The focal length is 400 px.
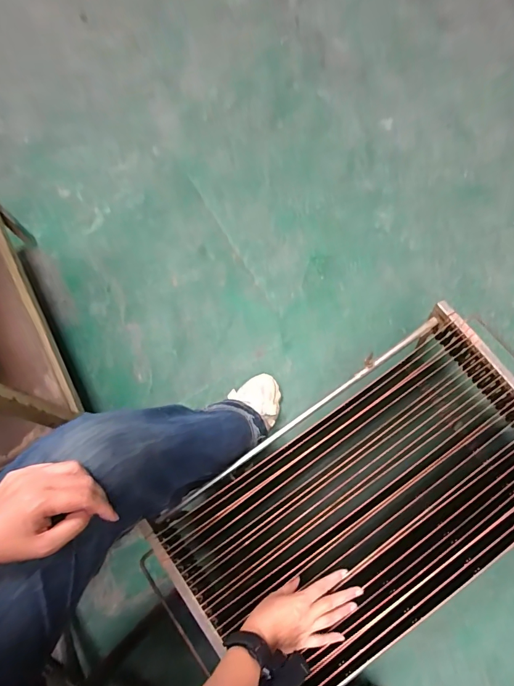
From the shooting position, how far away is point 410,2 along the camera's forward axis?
1400mm

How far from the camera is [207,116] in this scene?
1.29 meters

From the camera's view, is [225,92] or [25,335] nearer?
[25,335]

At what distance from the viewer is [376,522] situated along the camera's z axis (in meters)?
0.55

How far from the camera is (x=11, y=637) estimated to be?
0.38m

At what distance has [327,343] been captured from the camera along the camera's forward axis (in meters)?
0.97

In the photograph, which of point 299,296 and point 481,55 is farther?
point 481,55

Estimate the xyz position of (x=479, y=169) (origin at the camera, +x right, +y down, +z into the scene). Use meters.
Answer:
(0.610, -0.447, 1.112)

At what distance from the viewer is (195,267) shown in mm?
1111

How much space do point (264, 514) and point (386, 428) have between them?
236 mm

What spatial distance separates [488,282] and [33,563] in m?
1.04

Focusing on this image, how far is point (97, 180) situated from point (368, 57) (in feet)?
2.70

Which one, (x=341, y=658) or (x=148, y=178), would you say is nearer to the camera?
(x=341, y=658)

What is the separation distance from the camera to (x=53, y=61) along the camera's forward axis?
4.810ft

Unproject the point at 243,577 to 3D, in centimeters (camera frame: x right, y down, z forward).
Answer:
(-2.0, 35.7, 54.8)

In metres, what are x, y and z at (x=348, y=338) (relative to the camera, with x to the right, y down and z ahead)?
(0.231, 0.000, 0.966)

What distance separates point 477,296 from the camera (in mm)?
942

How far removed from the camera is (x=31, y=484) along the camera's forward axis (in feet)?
1.28

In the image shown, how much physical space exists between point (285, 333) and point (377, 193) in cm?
45.7

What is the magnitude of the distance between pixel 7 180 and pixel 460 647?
1637 mm

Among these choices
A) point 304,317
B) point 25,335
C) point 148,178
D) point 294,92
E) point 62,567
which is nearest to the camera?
point 62,567

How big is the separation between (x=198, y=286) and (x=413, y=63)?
2.853 ft

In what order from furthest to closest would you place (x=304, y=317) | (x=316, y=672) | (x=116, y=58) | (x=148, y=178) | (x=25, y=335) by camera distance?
(x=116, y=58)
(x=148, y=178)
(x=304, y=317)
(x=25, y=335)
(x=316, y=672)
